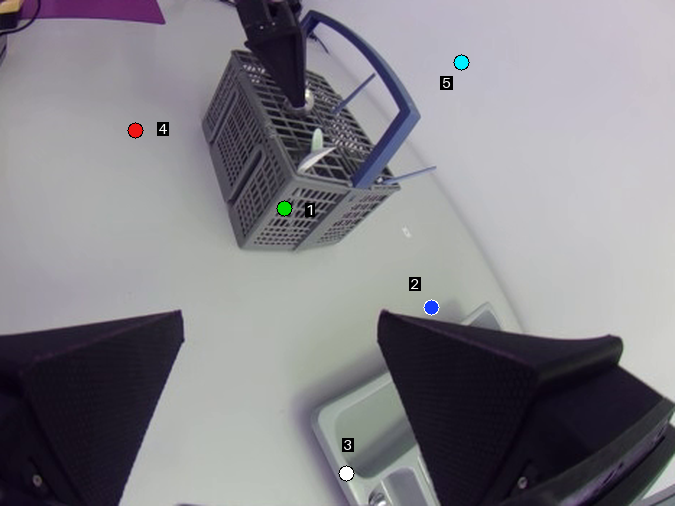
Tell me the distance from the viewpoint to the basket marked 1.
Approx. 28.9 centimetres

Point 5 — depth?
Approx. 67.1 centimetres

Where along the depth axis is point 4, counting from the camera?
Approx. 32.4 centimetres

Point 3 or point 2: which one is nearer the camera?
Point 3

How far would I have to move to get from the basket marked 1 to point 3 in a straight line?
Approx. 24.0 centimetres

